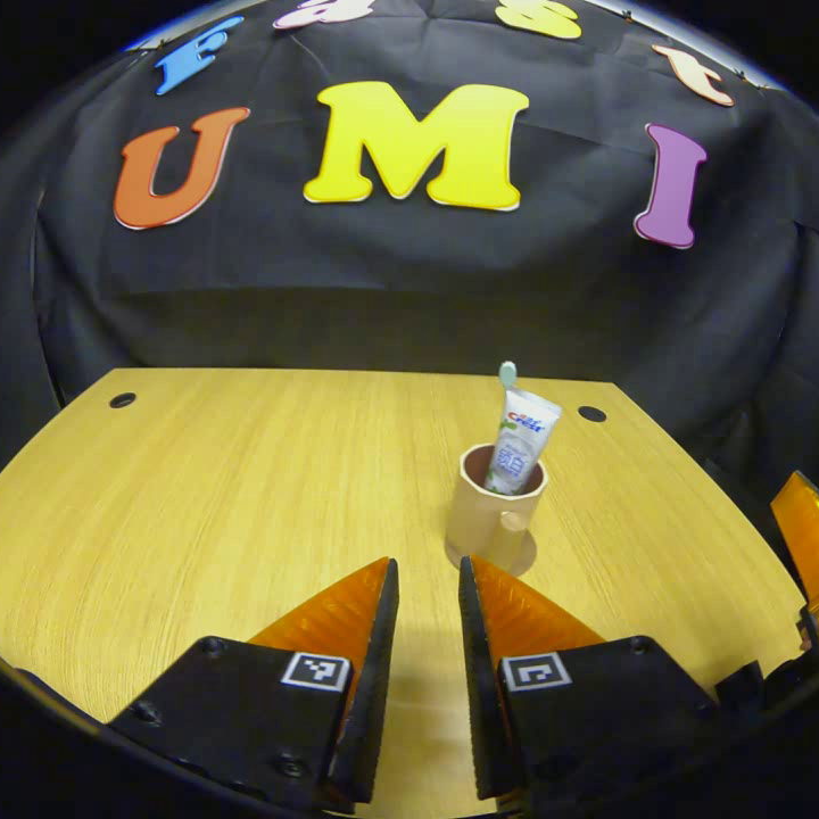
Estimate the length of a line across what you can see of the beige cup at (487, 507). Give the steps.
Real size ≈ 6.3 cm
Edge pixels: (451, 501), (531, 515)
Apparent size = sqrt((531 - 451)^2 + (515 - 501)^2) = 81 px
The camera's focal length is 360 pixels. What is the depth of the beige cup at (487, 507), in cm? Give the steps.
Distance = focal length * real size / apparent size = 360 * 6.3 / 81 = 28.0 cm
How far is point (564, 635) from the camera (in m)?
0.082
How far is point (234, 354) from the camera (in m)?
0.552
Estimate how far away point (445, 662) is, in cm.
20.9
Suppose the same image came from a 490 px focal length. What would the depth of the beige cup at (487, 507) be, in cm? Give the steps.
Distance = focal length * real size / apparent size = 490 * 6.3 / 81 = 38.1 cm
